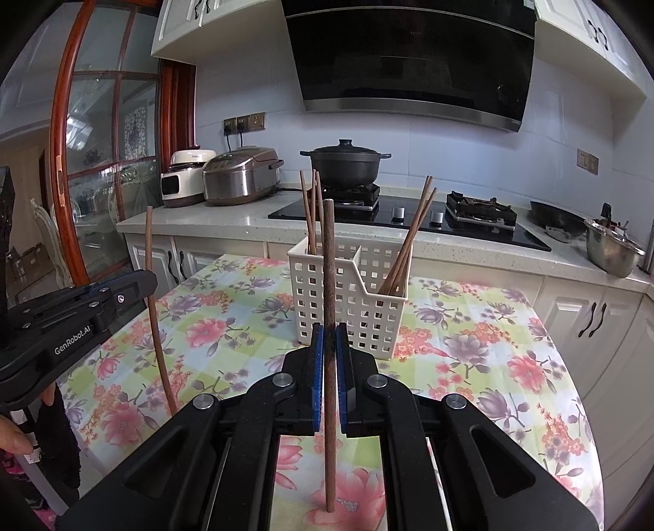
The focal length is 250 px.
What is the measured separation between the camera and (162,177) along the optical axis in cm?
88.8

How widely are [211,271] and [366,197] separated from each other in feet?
1.604

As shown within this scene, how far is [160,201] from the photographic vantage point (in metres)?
1.264

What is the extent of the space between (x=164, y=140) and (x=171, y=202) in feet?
1.636

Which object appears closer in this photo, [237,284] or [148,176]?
[237,284]

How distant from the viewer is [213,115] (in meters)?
1.092

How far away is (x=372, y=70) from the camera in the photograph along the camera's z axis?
0.701 meters

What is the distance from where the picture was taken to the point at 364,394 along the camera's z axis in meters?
0.076

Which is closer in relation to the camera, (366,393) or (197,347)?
(366,393)

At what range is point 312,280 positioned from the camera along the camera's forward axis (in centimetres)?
31.5

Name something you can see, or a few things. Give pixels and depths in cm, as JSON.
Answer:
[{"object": "white lattice basket", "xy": [348, 311], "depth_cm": 31.5}]

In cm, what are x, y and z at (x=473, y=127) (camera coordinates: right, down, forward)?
(61.8, -60.9, 81.8)

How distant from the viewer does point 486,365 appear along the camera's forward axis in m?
0.306

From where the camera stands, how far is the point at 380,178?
1.040m

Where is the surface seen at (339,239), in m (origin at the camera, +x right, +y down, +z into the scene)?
(0.015, -0.045, 0.362)

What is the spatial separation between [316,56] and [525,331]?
3.451 feet

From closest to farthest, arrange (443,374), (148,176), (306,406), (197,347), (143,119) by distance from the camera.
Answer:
(306,406)
(443,374)
(197,347)
(143,119)
(148,176)

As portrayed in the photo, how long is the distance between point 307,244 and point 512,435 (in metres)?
0.380
